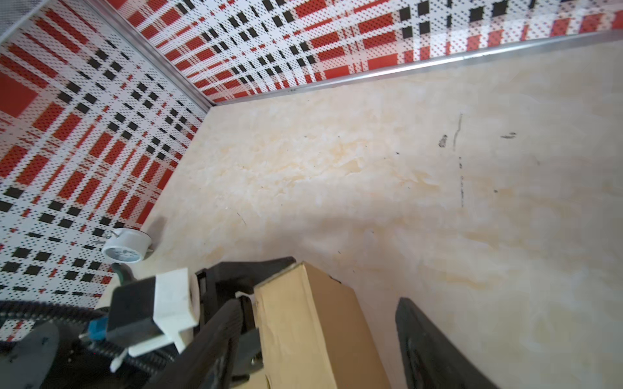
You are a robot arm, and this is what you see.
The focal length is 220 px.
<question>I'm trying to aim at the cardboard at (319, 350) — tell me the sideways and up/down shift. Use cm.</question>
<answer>0 centimeters right and 7 centimeters down</answer>
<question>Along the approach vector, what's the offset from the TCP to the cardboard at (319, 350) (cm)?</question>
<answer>3 centimeters</answer>
